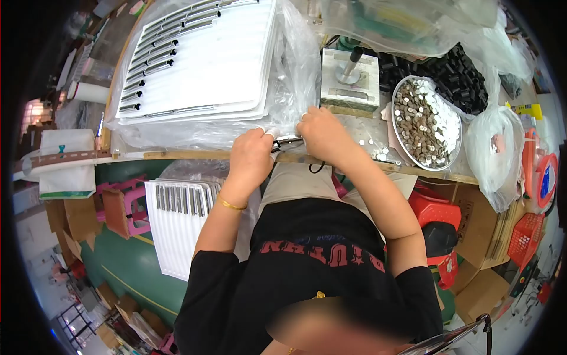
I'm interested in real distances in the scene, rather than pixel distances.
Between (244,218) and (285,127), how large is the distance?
49.2 cm

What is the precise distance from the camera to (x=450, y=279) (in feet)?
2.96

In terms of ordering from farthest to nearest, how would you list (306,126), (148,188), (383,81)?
(148,188) > (383,81) > (306,126)

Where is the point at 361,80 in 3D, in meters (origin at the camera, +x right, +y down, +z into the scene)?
(0.140, -0.213, 0.307)

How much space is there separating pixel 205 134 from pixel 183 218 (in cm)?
37.0

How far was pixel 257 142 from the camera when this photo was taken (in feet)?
0.93

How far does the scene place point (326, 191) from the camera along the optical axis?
48.7cm

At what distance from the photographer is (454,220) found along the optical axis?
0.52m

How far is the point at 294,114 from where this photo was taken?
36.5 cm

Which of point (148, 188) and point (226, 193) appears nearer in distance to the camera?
point (226, 193)

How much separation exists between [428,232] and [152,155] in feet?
3.02

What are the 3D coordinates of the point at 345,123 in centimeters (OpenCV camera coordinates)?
(11.7, -13.5, 37.0)

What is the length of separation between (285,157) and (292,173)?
145mm

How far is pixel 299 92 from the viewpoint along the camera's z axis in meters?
0.33

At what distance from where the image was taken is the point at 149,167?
1.26 m

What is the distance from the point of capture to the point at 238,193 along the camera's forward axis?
0.29 m

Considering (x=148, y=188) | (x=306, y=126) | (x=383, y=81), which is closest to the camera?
(x=306, y=126)

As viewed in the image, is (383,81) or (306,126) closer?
(306,126)

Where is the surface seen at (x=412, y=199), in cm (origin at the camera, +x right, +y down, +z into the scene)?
(45.6, 5.1, 58.2)

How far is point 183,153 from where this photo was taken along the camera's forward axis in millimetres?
382

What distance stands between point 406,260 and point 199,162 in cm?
74.1

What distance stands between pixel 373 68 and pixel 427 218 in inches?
22.18

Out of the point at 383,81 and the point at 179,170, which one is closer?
the point at 383,81
